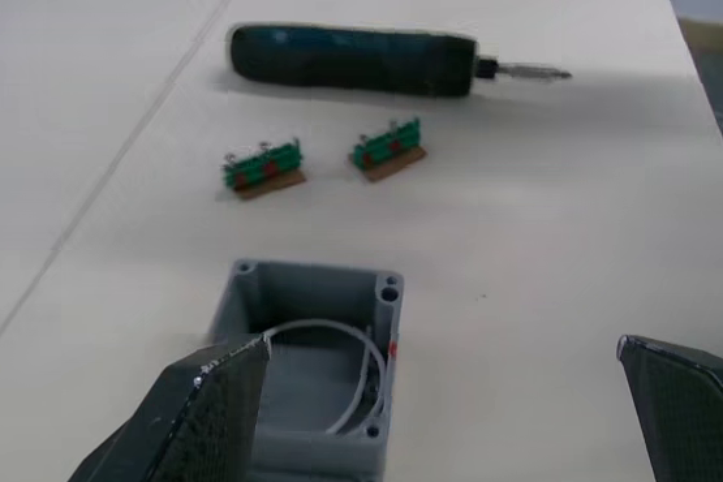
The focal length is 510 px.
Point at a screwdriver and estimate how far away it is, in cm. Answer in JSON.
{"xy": [416, 64], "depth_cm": 34.2}
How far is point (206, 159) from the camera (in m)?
0.316
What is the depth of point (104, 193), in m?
0.297
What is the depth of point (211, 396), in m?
0.072
